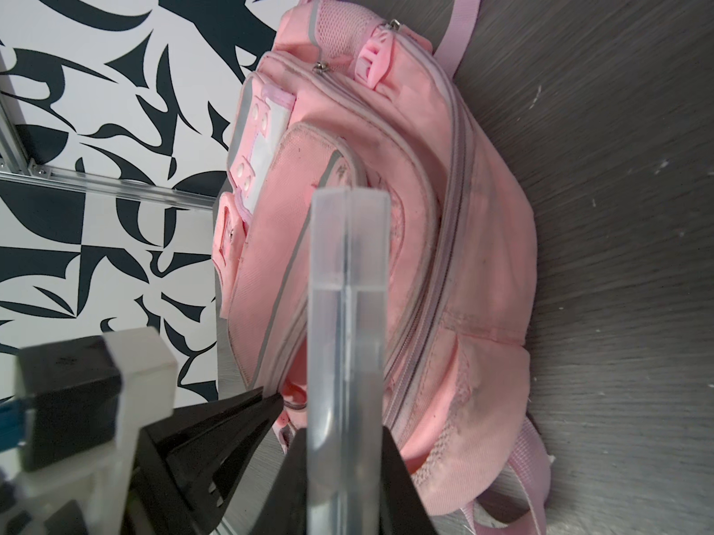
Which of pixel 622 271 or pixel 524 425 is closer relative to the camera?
pixel 622 271

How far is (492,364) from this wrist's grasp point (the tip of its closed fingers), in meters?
0.085

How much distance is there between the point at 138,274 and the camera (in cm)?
72.5

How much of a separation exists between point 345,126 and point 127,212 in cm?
81.3

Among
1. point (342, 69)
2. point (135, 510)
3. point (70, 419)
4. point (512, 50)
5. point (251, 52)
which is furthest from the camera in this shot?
point (251, 52)

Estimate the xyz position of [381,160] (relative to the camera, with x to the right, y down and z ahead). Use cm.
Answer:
(1.3, -5.5, 16.6)

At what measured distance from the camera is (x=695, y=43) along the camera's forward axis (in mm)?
131

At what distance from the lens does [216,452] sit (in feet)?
0.547

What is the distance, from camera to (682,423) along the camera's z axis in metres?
0.127

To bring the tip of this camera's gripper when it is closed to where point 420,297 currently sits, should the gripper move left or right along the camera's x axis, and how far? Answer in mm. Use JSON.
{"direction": "right", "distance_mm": 33}

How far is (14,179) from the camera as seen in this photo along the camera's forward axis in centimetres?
63.0

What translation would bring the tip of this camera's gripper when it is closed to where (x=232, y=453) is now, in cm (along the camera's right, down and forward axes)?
(-7.1, 5.6, 8.6)

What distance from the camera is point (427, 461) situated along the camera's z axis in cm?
13.3

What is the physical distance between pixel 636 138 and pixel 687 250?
0.051 meters

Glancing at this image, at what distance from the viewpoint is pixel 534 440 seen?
163 mm

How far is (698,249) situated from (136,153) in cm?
88.1

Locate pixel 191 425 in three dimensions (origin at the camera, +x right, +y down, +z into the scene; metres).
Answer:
(-0.095, 0.085, 0.168)

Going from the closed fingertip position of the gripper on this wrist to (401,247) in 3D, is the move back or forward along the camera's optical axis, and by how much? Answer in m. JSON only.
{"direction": "forward", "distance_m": 0.048}

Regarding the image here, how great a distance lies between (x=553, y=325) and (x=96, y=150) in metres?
0.879

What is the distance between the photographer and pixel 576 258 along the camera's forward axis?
0.158 metres

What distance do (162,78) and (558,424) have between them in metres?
0.703

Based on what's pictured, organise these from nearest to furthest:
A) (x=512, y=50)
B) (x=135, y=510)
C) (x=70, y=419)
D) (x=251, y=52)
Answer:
(x=70, y=419), (x=135, y=510), (x=512, y=50), (x=251, y=52)

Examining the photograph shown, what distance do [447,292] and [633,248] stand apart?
0.087 m

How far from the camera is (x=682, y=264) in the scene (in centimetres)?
13.0

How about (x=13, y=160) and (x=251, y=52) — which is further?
(x=13, y=160)

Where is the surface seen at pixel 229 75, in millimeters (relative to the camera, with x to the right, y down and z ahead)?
(-235, -330, 541)

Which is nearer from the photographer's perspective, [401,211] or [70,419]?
[70,419]
